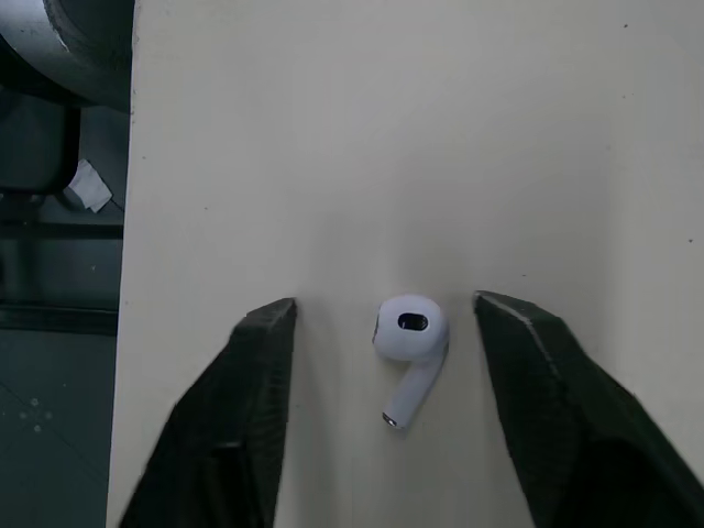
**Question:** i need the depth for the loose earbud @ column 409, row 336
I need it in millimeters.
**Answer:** 96 mm

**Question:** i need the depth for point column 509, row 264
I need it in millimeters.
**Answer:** 103 mm

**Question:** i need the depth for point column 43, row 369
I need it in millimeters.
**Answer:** 824 mm

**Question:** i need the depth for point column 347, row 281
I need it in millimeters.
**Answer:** 107 mm

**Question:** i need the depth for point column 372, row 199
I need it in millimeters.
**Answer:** 105 mm

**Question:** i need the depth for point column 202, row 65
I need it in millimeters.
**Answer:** 110 mm

